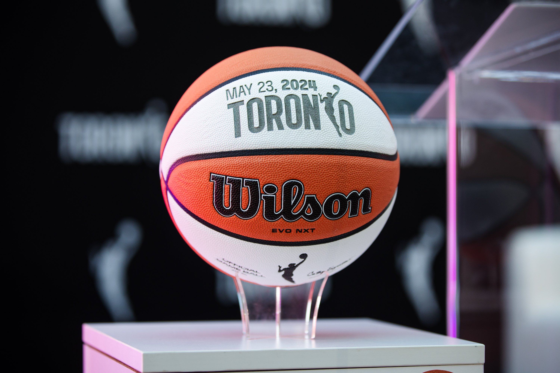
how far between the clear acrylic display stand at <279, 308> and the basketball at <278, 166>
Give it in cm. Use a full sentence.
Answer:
The distance from the clear acrylic display stand at <279, 308> to the basketball at <278, 166> is 18.1 cm.
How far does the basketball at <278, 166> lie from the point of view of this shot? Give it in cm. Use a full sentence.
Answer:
The distance from the camera to the basketball at <278, 166> comes out to 83.4 cm.
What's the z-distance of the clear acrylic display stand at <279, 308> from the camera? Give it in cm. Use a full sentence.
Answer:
The distance from the camera to the clear acrylic display stand at <279, 308> is 94.5 cm.
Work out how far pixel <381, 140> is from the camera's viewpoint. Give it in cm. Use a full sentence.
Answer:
The camera depth at pixel <381, 140> is 88.4 cm.
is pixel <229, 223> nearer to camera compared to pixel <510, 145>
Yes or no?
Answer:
Yes
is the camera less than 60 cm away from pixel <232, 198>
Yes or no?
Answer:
No
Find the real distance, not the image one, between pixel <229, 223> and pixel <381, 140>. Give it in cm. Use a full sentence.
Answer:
Pixel <381, 140> lies at a distance from pixel <229, 223> of about 16.7 cm.
